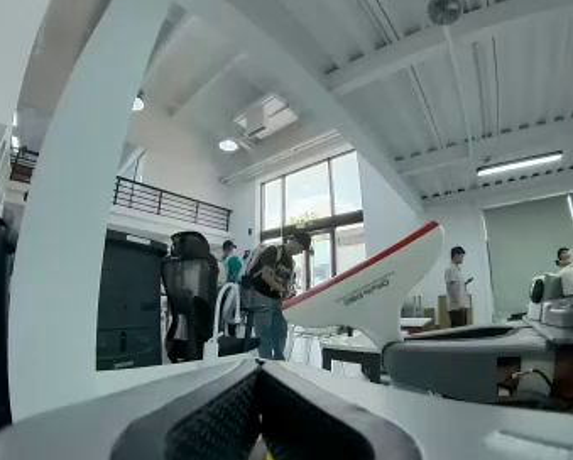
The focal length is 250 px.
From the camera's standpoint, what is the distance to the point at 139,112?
5.560 m

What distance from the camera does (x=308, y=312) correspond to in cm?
20.0

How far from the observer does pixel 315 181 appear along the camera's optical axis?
6517 mm

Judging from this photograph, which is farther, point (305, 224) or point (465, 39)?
point (305, 224)

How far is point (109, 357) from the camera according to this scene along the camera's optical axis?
32.43 inches

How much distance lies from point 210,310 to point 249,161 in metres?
6.740

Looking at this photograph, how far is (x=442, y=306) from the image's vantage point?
432.5 cm

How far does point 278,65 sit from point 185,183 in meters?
5.704

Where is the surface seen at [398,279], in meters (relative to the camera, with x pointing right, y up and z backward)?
(0.084, -0.037, -0.184)

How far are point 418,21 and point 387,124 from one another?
1301 mm

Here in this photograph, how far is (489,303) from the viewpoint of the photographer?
12.710 ft

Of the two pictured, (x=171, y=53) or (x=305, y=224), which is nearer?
(x=171, y=53)

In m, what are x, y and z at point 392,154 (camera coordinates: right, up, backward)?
(1.450, 1.018, -3.308)

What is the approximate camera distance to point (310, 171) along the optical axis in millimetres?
6652

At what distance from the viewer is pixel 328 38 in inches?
65.91

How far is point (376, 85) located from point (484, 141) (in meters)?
1.802

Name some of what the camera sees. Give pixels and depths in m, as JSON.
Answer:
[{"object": "squeegee", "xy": [372, 284], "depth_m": 0.190}]

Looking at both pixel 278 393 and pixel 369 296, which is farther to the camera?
pixel 369 296
